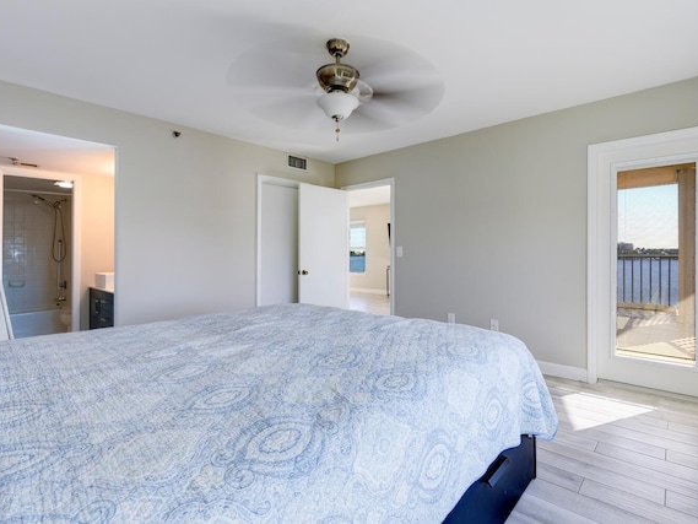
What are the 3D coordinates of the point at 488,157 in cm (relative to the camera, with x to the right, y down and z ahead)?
(141, -105, 347)

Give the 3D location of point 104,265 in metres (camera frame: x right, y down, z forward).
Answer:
(-3.27, 0.05, 4.83)

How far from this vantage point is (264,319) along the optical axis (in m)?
1.99

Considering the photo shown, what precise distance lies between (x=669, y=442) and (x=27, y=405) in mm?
2966

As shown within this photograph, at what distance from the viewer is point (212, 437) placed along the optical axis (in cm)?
71

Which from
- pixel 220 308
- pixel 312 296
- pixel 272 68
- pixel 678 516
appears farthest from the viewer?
pixel 312 296

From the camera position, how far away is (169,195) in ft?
11.2

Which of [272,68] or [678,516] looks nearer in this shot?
[678,516]

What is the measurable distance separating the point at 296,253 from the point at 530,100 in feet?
10.3

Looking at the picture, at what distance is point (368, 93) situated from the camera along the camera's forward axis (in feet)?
6.76

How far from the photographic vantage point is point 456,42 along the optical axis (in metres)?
2.10

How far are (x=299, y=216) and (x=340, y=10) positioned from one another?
266 cm

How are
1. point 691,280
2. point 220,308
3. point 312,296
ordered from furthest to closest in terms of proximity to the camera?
point 312,296
point 220,308
point 691,280

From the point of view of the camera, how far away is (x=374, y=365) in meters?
1.15

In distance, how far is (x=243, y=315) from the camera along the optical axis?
2113mm

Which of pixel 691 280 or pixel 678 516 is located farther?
pixel 691 280

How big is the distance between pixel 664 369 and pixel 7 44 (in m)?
5.03

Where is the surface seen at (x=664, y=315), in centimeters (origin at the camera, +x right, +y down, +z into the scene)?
(250, 43, 269)

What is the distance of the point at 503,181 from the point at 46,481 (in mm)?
3635

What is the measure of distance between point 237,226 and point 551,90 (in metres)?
3.21

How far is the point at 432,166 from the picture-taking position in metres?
3.91

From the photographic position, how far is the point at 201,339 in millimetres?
1570

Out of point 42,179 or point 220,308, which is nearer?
point 220,308
